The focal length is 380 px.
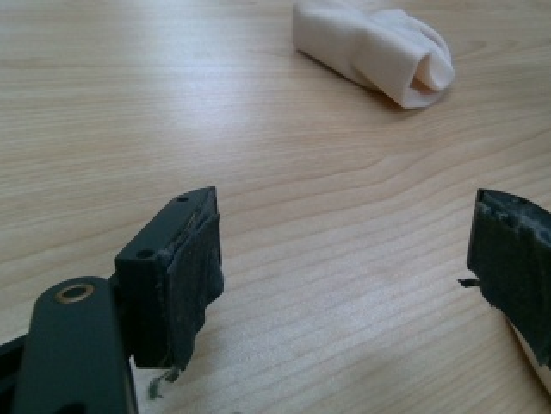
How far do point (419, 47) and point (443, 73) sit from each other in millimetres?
43

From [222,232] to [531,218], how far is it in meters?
0.096

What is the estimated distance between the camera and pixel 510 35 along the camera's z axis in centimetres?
29.5

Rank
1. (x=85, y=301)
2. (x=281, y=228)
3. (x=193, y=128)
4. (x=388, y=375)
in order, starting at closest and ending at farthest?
(x=85, y=301) < (x=388, y=375) < (x=281, y=228) < (x=193, y=128)

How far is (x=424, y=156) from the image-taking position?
0.180m

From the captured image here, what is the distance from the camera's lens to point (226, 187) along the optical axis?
0.150m

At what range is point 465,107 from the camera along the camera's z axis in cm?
21.4

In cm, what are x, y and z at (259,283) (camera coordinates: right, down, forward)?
(-0.5, 2.6, 12.6)

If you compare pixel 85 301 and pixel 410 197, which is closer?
pixel 85 301

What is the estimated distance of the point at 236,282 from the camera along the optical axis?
125 mm

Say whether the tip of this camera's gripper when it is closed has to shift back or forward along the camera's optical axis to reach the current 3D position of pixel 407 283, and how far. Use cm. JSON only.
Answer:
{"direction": "forward", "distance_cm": 2.1}

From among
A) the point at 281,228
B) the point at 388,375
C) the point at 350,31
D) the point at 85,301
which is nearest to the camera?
the point at 85,301

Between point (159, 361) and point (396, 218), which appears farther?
point (396, 218)

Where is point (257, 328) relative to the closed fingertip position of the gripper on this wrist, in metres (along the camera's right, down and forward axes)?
(-0.025, 0.030, 0.004)

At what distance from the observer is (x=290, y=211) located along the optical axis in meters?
0.147

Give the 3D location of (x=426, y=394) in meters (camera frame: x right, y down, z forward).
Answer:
(0.046, 0.057, 0.110)

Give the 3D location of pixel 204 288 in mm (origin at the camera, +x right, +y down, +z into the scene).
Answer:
(-16, 18, 86)

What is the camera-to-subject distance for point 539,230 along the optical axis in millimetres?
69

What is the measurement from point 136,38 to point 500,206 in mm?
196

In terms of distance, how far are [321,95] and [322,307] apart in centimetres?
11.9

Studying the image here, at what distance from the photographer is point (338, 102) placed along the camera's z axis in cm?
19.6

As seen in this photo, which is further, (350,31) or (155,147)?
(350,31)

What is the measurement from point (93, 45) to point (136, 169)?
0.291 feet

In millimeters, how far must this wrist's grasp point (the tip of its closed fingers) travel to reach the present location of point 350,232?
34

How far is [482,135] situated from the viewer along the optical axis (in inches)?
7.83

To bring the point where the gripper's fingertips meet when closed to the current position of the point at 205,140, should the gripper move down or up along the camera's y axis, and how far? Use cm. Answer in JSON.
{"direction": "up", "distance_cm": 3.6}

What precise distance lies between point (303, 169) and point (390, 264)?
0.054m
